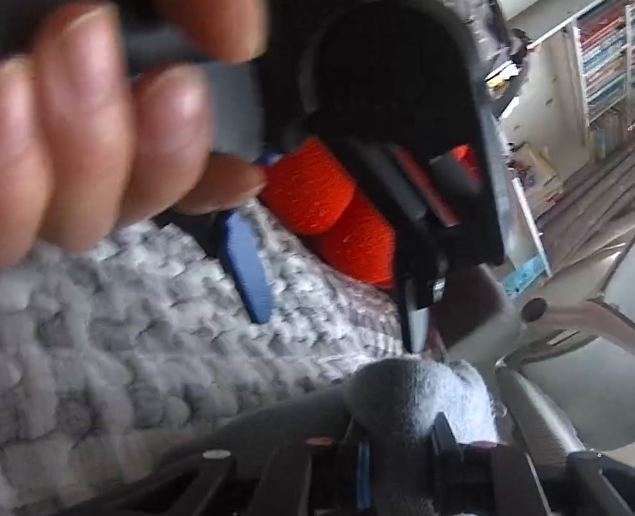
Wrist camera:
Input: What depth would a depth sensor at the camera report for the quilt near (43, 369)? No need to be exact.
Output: Around 13cm.
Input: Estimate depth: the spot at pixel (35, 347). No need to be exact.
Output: Around 14cm.
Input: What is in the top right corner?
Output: It is a shelf filled with books.
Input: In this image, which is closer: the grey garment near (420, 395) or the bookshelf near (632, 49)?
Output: The grey garment.
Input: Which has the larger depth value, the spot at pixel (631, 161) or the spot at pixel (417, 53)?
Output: The spot at pixel (631, 161).
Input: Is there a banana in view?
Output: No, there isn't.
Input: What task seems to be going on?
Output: Possibly picking up a grey sock-like item.
